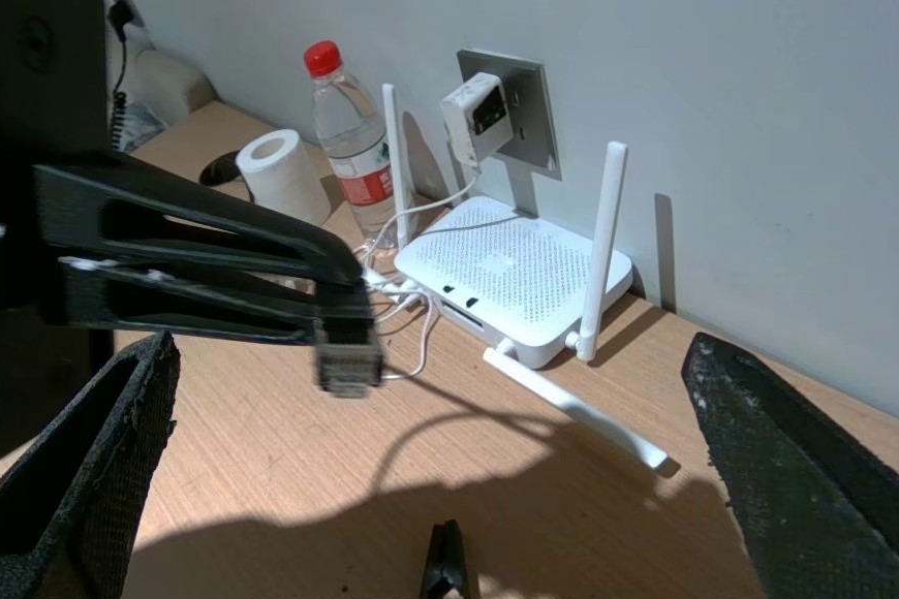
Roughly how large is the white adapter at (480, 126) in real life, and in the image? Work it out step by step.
Real span ≈ 6.0 cm
Opposite edges: (468, 81), (488, 156)
Span in pixels = √((488 - 468)² + (156 - 81)²) = 78 px
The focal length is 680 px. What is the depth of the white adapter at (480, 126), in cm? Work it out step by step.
Depth = focal length × real span / span in pixels = 680 × 6.0 / 78 = 52.3 cm
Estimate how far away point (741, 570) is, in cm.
39.9
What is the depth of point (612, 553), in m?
0.431
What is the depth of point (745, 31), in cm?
35.0
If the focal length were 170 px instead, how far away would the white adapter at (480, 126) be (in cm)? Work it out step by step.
Depth = focal length × real span / span in pixels = 170 × 6.0 / 78 = 13.1 cm
